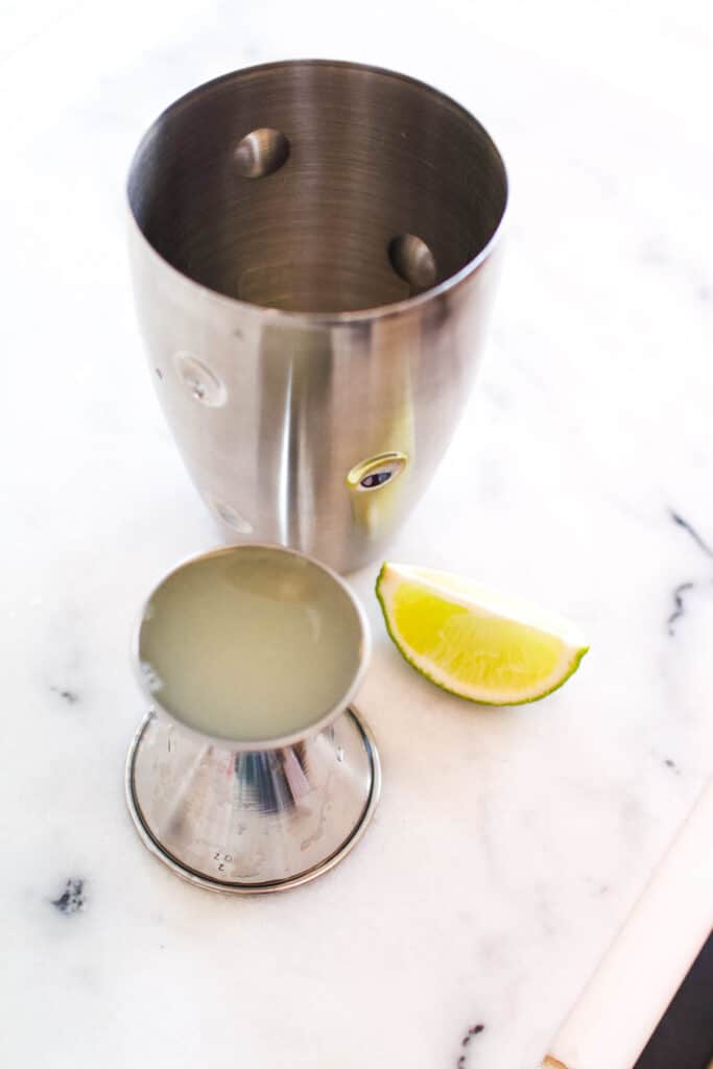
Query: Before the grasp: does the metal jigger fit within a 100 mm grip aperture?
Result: yes
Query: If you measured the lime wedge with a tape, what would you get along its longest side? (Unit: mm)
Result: approximately 54 mm
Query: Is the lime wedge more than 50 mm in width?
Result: no
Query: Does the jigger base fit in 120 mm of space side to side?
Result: yes
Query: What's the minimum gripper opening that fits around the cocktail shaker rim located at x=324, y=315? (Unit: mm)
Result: approximately 85 mm
